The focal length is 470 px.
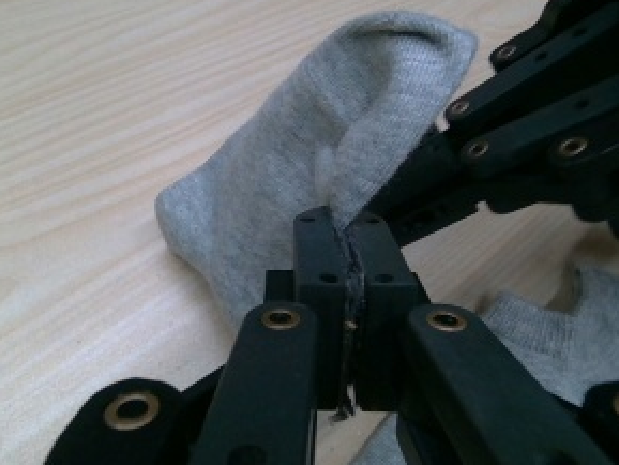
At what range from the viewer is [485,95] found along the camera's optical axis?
0.128 m

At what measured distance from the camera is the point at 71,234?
165mm

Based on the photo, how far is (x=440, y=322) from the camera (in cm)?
7.2

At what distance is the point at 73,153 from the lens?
0.188 m

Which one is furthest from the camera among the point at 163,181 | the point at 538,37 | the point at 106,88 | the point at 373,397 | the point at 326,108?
the point at 106,88

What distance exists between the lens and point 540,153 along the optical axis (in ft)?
0.350

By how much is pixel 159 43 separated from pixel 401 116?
19.1 centimetres

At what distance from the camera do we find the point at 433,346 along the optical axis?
66 mm

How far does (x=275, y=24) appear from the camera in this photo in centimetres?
26.2

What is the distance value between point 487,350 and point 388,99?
50mm

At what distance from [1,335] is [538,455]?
152 mm

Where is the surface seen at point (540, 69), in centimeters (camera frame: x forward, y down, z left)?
(12.0, -4.2, -6.0)

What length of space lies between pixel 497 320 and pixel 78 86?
204 millimetres

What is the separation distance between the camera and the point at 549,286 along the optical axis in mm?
177

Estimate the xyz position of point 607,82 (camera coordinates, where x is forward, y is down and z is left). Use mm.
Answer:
(102, -33, -65)

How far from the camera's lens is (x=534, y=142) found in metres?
0.105

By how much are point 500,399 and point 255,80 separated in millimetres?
205

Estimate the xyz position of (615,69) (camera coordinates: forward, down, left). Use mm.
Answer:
(118, -41, -77)

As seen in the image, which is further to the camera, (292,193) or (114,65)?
(114,65)

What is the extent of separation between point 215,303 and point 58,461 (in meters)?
0.106

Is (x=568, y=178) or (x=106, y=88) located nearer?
(x=568, y=178)

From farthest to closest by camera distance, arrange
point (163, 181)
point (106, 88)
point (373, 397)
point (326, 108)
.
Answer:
1. point (106, 88)
2. point (163, 181)
3. point (326, 108)
4. point (373, 397)
